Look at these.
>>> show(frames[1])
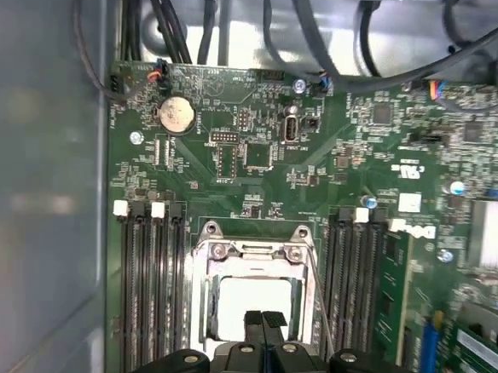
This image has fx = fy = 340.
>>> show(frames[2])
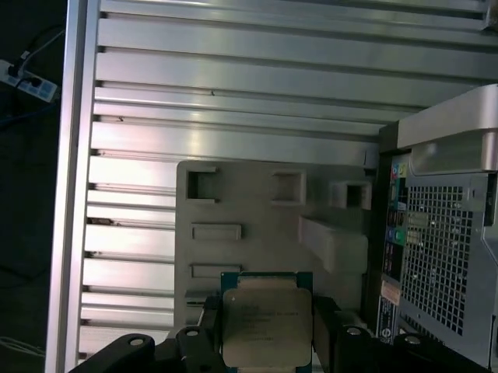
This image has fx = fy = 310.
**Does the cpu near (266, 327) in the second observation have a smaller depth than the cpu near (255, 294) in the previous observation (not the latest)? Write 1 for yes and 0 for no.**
1

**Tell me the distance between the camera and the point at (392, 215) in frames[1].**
Around 214 millimeters.

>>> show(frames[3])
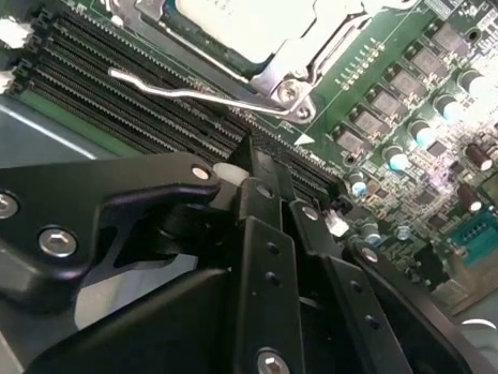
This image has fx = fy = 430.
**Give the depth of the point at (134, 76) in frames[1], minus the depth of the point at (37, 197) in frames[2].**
-942 millimeters.

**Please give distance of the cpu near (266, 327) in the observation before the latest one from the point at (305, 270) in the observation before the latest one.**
Around 214 millimeters.

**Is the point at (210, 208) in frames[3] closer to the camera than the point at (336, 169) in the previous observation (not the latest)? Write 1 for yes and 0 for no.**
1

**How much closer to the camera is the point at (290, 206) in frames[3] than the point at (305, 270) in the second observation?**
222 millimeters.

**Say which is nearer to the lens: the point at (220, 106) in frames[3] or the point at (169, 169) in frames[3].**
The point at (169, 169) in frames[3].

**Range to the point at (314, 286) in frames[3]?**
Around 103 millimeters.

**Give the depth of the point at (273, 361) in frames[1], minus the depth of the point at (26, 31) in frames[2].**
-1024 millimeters.

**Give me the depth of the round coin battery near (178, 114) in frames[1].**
Around 196 millimeters.

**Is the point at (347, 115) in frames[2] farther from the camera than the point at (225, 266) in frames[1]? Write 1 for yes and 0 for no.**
1

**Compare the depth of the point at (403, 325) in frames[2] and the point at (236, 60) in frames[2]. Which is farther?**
The point at (236, 60) in frames[2].

